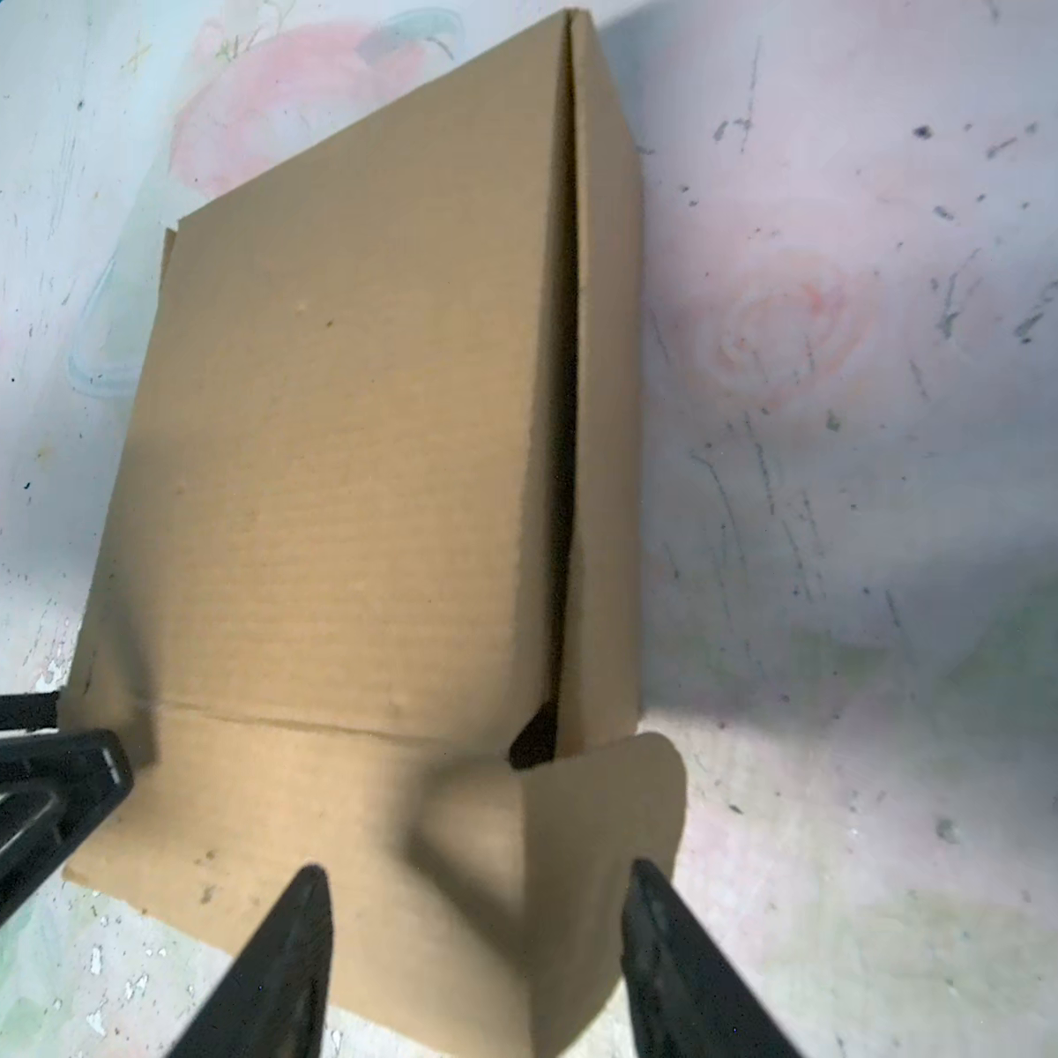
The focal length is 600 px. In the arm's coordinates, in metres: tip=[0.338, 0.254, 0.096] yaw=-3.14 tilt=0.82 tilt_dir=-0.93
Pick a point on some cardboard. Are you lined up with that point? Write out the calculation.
Cardboard: pixel (367, 578)
Going straight down, the gripper lands at: (467, 891)
Gap right in the image: about -0.026 m
Gap up in the image: about 0.049 m
Image right, in the arm's axes = (cos(yaw), sin(yaw)) = (cos(-3.14), sin(-3.14)) = (-1.000, -0.002)
Image up, in the arm's axes = (-sin(yaw), cos(yaw)) = (0.002, -1.000)
Move = gap right * image right + gap up * image up = -0.026 * (-1.000, -0.002) + 0.049 * (0.002, -1.000) = (0.026, -0.049) m
Goal = tip + move = (0.338, 0.254) + (0.026, -0.049) = (0.364, 0.205) m
Distance to move = sqrt(0.026^2 + (-0.049)^2) = 0.055 m
Lined up (within 0.02 m)? 0.055 >= 0.02, so no
